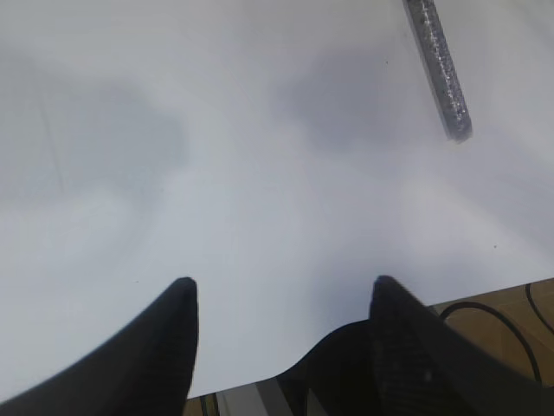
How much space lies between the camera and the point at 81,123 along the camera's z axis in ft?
0.755

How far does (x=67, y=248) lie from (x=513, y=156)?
0.947 ft

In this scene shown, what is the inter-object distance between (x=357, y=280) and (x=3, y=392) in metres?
0.216

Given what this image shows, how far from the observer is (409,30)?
265 millimetres

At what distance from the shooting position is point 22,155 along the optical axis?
0.739 feet

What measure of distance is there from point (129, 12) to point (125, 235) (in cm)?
12.1

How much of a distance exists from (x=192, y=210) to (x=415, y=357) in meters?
0.182

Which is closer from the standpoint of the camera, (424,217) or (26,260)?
(26,260)

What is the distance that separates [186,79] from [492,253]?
0.237 meters

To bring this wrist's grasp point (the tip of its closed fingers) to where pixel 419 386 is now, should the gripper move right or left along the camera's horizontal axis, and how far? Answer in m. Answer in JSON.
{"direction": "right", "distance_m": 0.026}

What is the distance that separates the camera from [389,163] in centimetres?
27.5

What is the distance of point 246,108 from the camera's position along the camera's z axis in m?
0.249

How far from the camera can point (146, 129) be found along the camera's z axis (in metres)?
0.238

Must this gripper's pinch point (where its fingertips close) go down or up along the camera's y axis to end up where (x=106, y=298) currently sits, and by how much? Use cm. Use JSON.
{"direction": "down", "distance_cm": 2.8}

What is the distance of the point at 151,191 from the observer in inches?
9.56

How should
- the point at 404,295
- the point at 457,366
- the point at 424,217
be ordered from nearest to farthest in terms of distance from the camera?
the point at 457,366 < the point at 404,295 < the point at 424,217

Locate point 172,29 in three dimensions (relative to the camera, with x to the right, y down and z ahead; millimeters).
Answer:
(-57, -89, 234)

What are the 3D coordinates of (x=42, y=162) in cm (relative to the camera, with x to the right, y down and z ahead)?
(-12.4, -1.6, 22.8)

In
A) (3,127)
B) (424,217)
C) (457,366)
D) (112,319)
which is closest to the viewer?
(457,366)

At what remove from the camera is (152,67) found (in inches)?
9.23

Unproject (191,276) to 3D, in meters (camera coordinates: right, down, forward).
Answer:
(-0.051, 0.049, 0.255)

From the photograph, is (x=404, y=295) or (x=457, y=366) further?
(x=404, y=295)

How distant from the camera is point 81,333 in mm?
244

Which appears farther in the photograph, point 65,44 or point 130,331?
point 65,44

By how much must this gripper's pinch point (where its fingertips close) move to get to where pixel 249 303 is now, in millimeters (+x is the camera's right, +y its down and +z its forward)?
(-19, 37, 145)

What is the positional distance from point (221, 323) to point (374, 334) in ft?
0.544

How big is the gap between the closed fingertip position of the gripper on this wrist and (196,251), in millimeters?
142
